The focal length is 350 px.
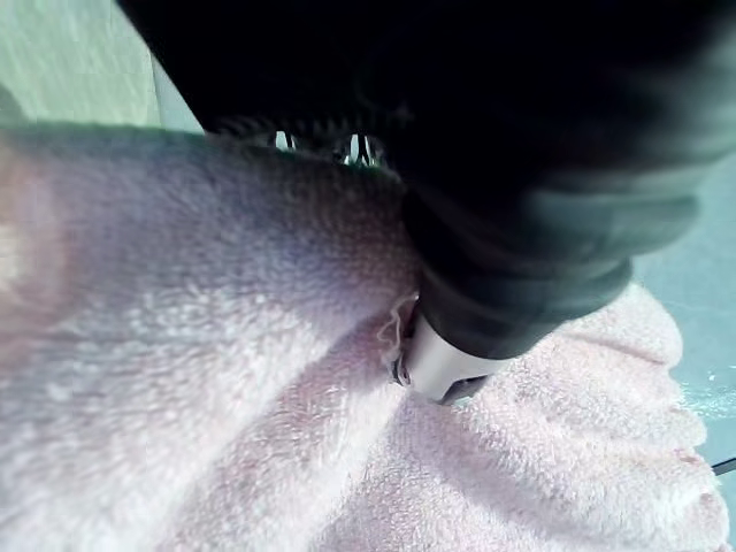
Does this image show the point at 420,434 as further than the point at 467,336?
Yes

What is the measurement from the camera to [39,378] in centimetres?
8.8

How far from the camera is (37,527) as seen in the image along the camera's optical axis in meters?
0.080

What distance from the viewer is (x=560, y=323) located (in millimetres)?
76

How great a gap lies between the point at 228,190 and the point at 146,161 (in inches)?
0.95

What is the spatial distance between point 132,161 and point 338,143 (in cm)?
6.2

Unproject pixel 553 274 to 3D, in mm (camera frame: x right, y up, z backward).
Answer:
(31, 2, -61)

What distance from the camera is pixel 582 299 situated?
0.218 ft

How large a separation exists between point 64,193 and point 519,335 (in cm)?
12.6

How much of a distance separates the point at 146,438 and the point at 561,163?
115mm

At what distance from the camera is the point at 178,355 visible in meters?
0.096

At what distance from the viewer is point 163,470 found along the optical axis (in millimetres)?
96

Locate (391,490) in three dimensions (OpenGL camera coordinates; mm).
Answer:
(4, -61, -105)

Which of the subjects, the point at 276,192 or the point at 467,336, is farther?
the point at 276,192

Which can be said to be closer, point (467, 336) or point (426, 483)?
point (467, 336)

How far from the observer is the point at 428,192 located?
0.062m

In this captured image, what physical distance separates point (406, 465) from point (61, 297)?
0.355 ft

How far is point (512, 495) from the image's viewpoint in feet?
0.349

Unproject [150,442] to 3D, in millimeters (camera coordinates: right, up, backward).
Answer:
(-62, -42, -94)

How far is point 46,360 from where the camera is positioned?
0.294ft

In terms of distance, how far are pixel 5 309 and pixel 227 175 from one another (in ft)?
0.217
